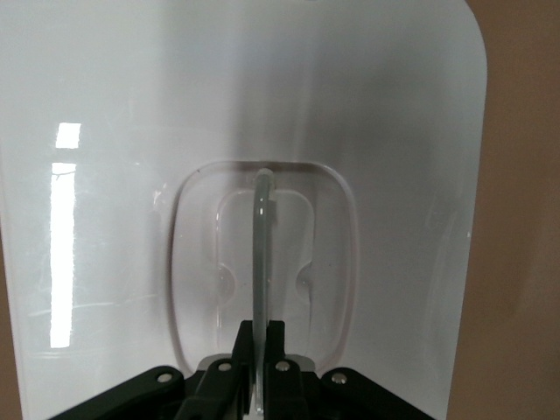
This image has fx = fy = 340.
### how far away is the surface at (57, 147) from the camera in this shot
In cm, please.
18.2cm

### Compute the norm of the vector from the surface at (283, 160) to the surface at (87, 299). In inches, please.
5.6in

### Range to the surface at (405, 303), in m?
0.221m

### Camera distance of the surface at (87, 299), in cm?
20.1cm

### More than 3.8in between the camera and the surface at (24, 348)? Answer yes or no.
Yes

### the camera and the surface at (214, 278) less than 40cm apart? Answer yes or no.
Yes

